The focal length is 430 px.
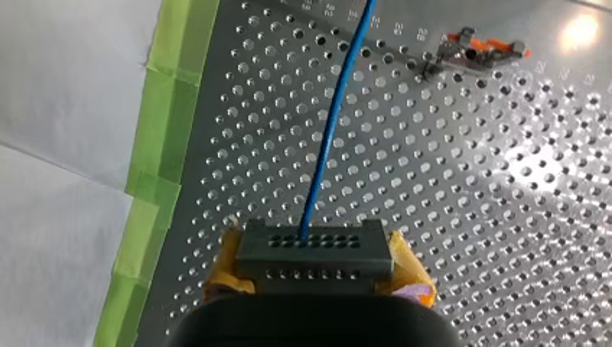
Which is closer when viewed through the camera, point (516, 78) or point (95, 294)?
point (516, 78)

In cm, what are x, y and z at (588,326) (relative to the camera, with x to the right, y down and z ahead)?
(25.3, 12.6, 39.2)

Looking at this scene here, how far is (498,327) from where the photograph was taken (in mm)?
401

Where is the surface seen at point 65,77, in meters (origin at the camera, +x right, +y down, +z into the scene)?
(-0.225, -0.101, 0.406)

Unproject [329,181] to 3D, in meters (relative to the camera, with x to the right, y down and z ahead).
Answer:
(0.020, -0.004, 0.394)

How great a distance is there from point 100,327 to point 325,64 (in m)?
0.35

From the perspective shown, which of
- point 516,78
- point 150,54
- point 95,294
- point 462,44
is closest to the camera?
point 462,44

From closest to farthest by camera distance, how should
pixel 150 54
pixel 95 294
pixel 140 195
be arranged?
1. pixel 150 54
2. pixel 140 195
3. pixel 95 294

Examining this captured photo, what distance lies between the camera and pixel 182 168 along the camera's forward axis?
0.41 meters

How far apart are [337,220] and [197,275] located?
0.15m

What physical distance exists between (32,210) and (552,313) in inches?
19.97

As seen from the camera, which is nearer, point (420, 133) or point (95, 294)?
point (420, 133)

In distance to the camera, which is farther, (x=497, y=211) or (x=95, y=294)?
(x=95, y=294)

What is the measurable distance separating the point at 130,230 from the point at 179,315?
9.8cm

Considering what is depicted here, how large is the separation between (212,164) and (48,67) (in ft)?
0.59

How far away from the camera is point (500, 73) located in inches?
14.28

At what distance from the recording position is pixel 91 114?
0.41 m

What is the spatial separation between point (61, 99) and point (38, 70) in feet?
0.11

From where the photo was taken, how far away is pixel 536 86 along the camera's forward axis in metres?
0.36

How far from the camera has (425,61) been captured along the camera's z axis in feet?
1.20

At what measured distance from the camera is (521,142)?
1.211ft

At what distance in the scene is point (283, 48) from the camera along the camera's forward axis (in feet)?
1.24

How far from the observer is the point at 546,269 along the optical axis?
387 mm
